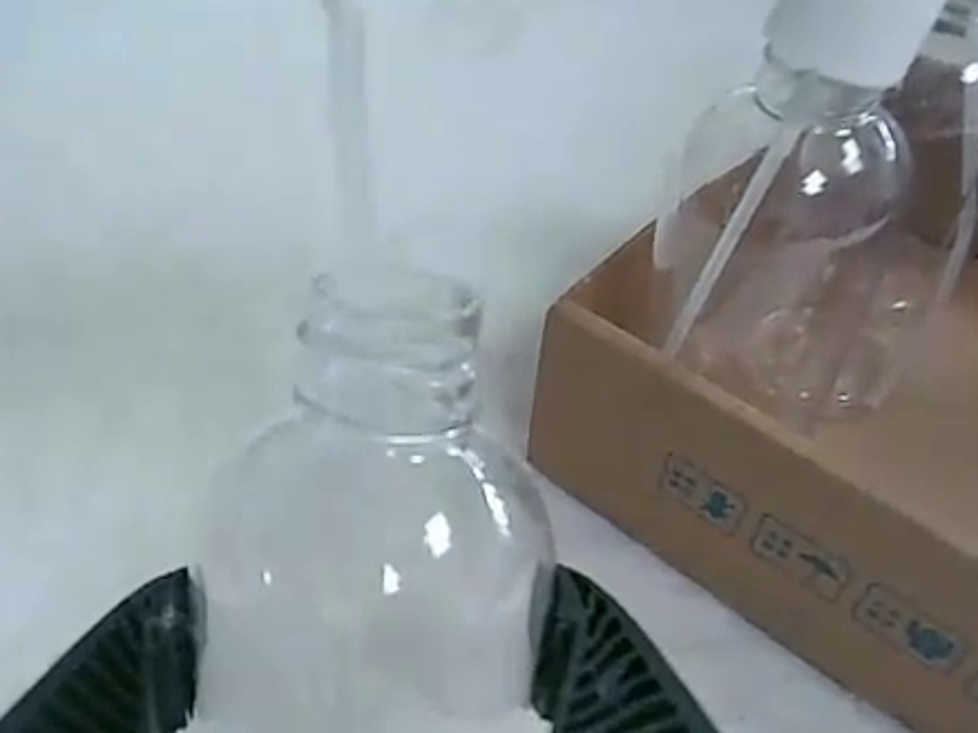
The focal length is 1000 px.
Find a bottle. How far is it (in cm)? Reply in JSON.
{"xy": [780, 253], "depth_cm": 17.8}
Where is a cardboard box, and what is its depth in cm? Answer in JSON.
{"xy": [889, 544], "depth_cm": 17.9}
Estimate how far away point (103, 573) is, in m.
0.24
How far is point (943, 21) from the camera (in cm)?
19.1
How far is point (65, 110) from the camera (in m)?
0.37
